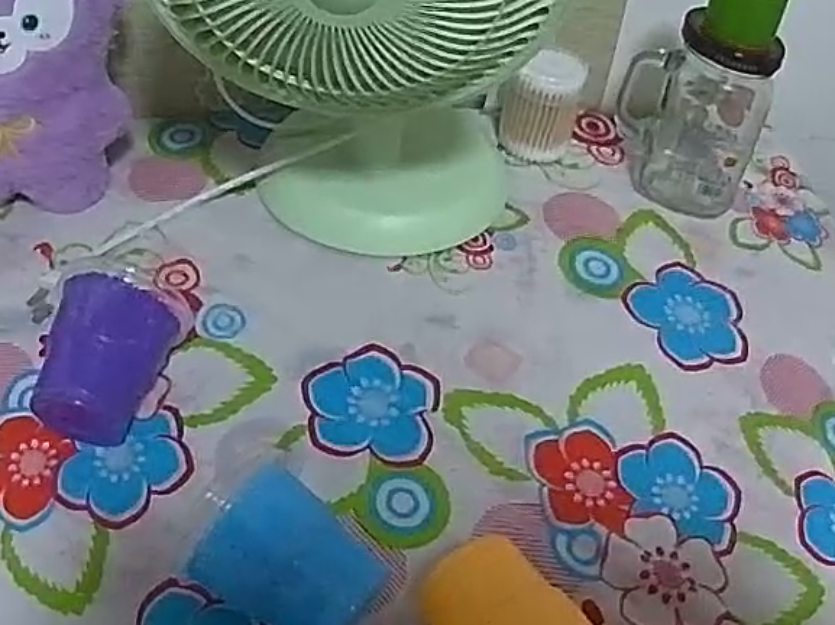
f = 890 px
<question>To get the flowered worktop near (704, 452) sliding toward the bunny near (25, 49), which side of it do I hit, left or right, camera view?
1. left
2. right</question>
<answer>2</answer>
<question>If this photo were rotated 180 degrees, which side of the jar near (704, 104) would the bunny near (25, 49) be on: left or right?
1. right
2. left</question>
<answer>1</answer>
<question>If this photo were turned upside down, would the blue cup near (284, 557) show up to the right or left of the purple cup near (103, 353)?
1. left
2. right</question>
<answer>1</answer>
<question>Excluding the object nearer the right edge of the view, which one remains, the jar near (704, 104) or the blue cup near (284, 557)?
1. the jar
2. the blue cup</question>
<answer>2</answer>
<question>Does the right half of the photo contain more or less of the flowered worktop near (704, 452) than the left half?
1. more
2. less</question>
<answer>1</answer>
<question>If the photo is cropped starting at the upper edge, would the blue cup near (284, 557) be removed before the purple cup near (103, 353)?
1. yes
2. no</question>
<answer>2</answer>
